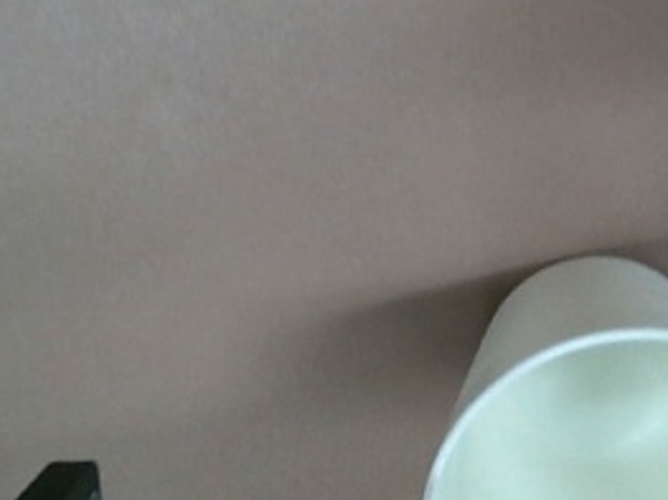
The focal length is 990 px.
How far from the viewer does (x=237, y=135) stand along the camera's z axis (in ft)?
0.818

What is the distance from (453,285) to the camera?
0.823ft

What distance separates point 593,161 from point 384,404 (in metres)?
0.083

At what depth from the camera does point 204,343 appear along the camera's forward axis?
0.266 metres

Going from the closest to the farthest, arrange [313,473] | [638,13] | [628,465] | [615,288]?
[615,288] → [638,13] → [628,465] → [313,473]

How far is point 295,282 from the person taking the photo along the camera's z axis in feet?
0.844

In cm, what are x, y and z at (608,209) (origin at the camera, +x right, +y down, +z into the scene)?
(6.8, -1.0, 23.9)

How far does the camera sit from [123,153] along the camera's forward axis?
255 mm

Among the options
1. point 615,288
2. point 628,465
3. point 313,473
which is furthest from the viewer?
point 313,473

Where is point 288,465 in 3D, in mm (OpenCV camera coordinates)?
(-11, 57, 271)

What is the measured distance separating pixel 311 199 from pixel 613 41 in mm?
84

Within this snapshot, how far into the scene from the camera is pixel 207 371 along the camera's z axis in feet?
0.878

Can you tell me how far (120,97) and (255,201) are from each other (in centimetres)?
4.2

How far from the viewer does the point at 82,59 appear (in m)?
0.250

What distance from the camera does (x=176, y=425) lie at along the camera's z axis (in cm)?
27.3

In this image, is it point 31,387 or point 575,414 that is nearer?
point 575,414

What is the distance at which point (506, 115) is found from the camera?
237mm

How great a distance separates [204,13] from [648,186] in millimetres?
118

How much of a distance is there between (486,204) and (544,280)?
0.025 metres

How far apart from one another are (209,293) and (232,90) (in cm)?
5.3

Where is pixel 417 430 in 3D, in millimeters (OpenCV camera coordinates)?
(22, 47, 263)

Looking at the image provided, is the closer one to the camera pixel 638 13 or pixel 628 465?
pixel 638 13
